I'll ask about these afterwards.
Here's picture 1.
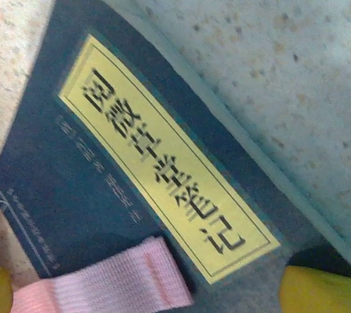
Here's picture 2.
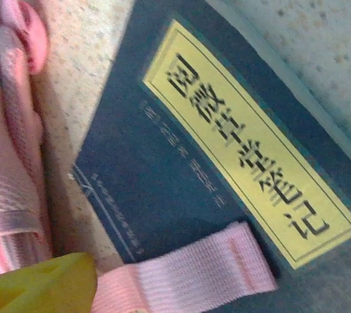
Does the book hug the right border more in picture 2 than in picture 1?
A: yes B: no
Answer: A
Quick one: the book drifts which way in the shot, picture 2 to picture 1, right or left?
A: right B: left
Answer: B
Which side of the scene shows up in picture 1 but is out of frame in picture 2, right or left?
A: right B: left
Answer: A
